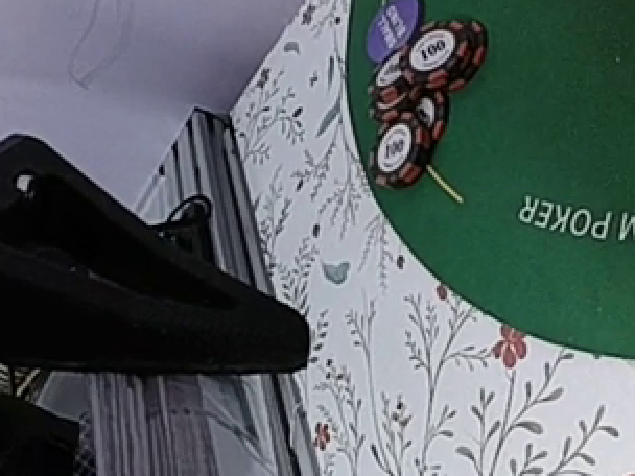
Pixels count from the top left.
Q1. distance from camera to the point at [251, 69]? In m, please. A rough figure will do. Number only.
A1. 0.64

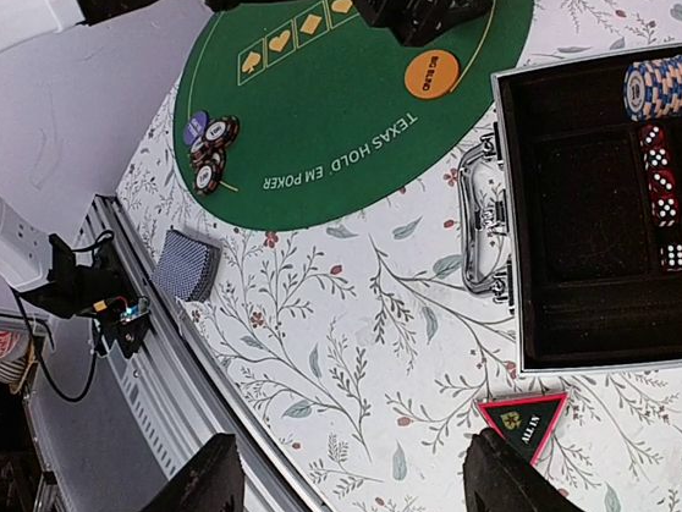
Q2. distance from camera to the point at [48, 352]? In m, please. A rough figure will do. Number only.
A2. 0.67

